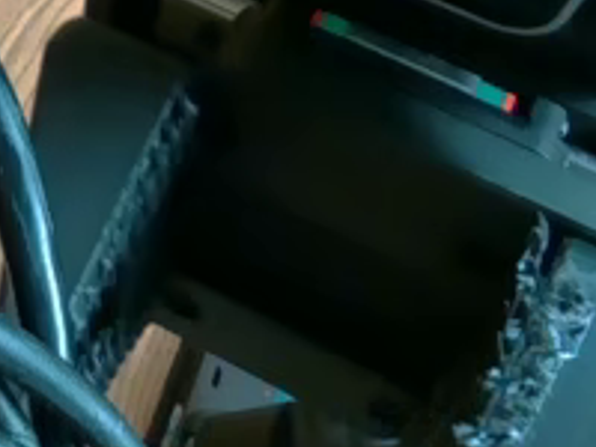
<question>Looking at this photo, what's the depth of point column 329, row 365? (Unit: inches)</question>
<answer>Close to 6.4 in.</answer>
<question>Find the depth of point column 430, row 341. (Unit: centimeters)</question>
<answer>15.2 cm from the camera.</answer>
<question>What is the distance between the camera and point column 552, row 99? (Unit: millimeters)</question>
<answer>Depth: 143 mm.</answer>
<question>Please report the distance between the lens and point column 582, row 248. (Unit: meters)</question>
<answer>Somewhere near 0.130 m.</answer>
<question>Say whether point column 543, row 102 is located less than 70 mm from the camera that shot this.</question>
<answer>no</answer>
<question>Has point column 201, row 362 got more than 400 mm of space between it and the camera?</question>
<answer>yes</answer>
